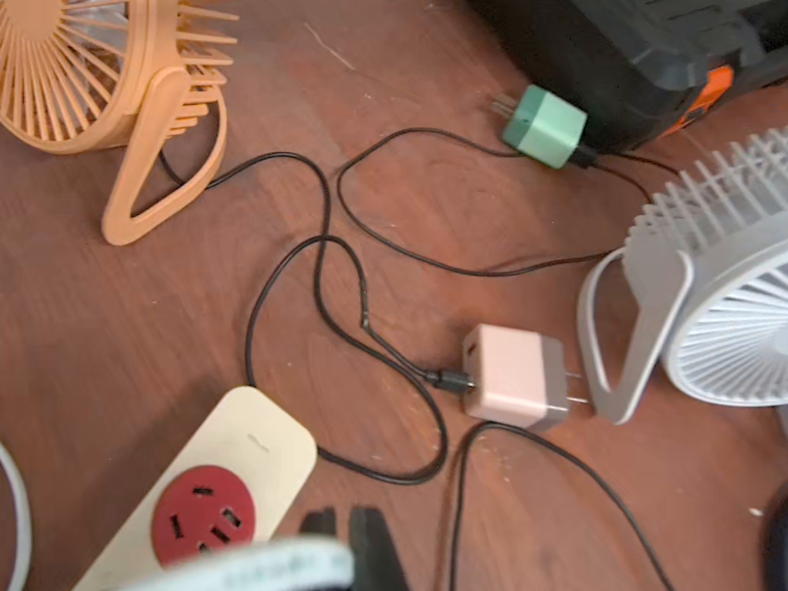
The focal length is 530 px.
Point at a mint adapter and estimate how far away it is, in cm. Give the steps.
Position in the image: (541, 137)
Endpoints: (513, 111), (578, 144)
Size in pixels = √((578 - 513)² + (144 - 111)²) = 73 px
Real size ≈ 4.7 cm
Distance = focal length × real size / size in pixels = 530 × 4.7 / 73 = 34.1 cm
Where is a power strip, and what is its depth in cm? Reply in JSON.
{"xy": [257, 443], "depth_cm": 20.5}
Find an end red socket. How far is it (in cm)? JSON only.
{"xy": [201, 513], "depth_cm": 18.7}
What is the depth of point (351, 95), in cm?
35.8
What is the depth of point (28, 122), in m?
0.244
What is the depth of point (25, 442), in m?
0.214
